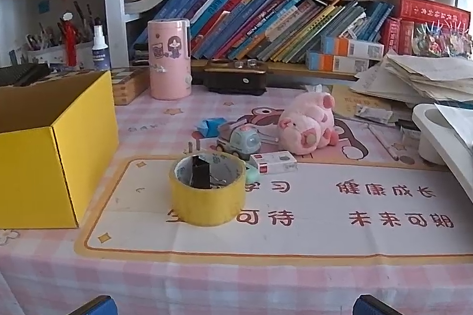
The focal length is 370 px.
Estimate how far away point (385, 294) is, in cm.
30.0
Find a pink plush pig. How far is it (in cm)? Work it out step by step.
Location: (299, 130)
Endpoints: (278, 129), (320, 139)
Apparent size = √((320 - 278)² + (139 - 129)²) = 43 px
True size ≈ 5.8 cm
Distance from the camera = focal length · true size / apparent size = 370 · 5.8 / 43 = 49.9 cm
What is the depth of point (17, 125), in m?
0.483
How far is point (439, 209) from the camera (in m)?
0.391
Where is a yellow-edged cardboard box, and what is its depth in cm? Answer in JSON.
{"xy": [14, 156], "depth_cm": 30.1}
